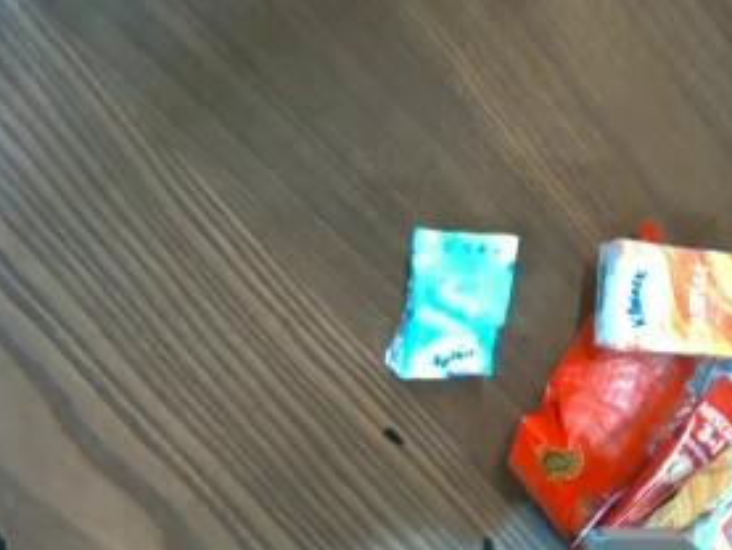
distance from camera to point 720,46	452 millimetres.
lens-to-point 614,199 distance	448 millimetres.
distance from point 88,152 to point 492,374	221 millimetres.
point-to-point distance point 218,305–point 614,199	212 millimetres.
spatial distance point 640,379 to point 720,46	189 millimetres.
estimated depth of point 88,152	384 millimetres.
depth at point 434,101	417 millimetres.
